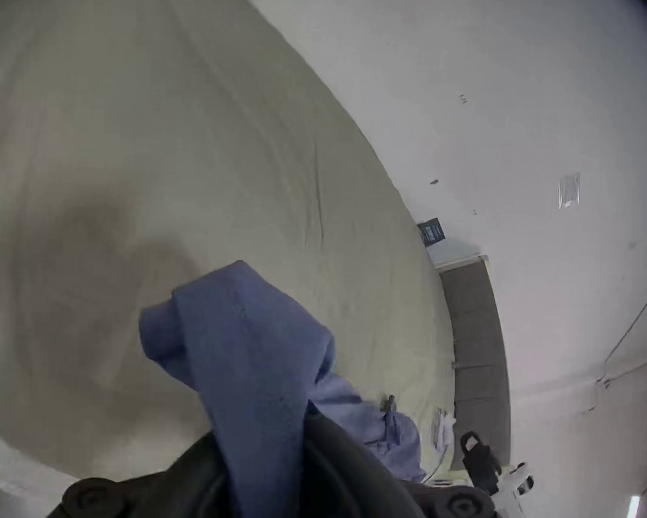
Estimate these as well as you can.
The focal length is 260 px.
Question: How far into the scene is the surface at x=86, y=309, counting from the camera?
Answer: 5 inches

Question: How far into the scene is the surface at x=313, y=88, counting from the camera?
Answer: 27 inches

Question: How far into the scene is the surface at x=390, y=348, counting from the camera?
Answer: 20 inches

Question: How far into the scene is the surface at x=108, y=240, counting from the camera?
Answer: 6 inches

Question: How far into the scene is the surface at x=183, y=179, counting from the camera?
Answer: 9 inches

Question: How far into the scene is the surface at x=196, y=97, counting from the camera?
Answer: 10 inches

